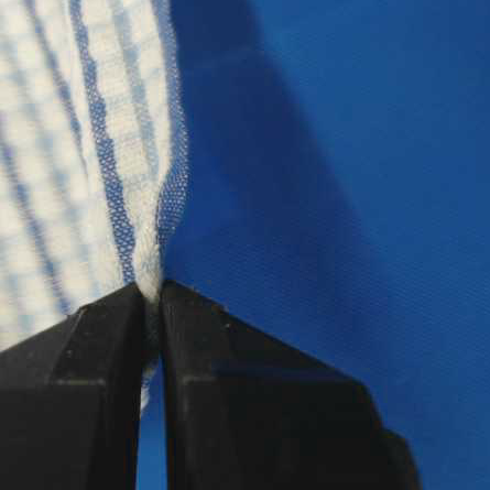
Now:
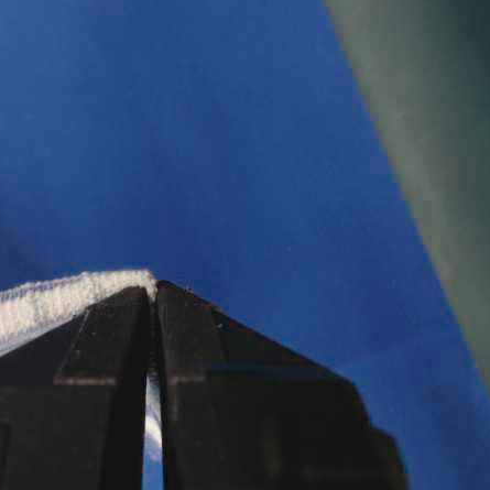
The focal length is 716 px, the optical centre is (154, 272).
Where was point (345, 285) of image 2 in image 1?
out of view
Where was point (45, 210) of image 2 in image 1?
out of view
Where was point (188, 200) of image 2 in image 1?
out of view
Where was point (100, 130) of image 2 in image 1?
out of view
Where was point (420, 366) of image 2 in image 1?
out of view
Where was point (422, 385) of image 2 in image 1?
out of view
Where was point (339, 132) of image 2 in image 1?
out of view
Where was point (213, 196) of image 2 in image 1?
out of view
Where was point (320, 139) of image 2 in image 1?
out of view
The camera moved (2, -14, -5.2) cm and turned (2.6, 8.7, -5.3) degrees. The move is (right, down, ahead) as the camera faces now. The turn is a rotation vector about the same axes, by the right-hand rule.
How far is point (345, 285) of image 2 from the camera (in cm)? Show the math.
Match in image 1: out of view, so can't triangulate
Depth ≈ 33.7 cm
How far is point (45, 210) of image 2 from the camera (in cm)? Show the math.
Match in image 1: out of view, so can't triangulate
Depth ≈ 32.6 cm
